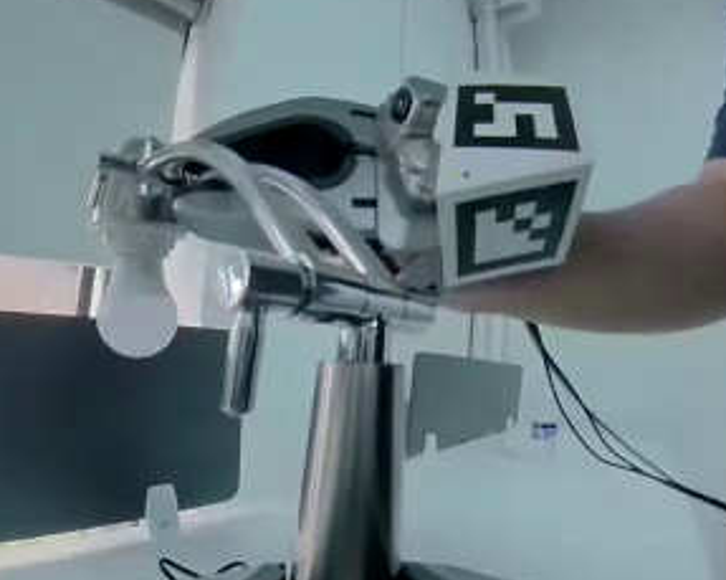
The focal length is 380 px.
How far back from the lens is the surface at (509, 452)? 0.990 m, roughly.
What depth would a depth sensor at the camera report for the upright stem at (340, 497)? Roughly 0.089 m.
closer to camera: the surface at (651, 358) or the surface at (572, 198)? The surface at (572, 198) is in front.
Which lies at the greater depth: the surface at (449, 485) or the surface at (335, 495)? The surface at (449, 485) is more distant.
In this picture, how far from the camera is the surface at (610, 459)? The depth is 1.000 m.
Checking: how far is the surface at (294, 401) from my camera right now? Its depth is about 0.695 m.
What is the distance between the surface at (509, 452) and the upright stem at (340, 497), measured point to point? Roughly 1.079 m in a straight line.
